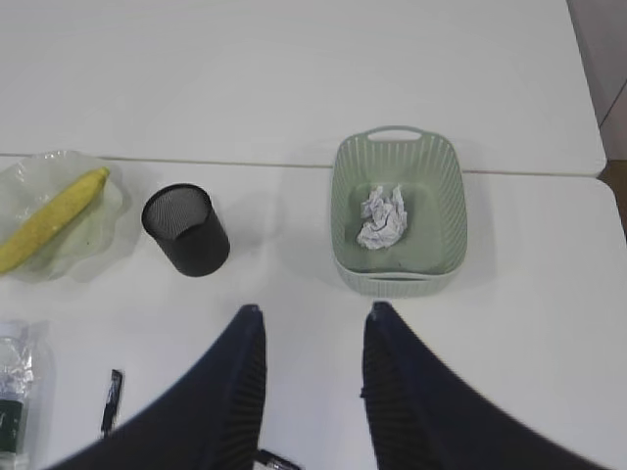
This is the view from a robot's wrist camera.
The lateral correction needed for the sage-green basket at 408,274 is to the right.
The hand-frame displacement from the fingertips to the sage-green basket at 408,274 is 4.3 inches to the right, 7.5 inches down and 13.1 inches forward.
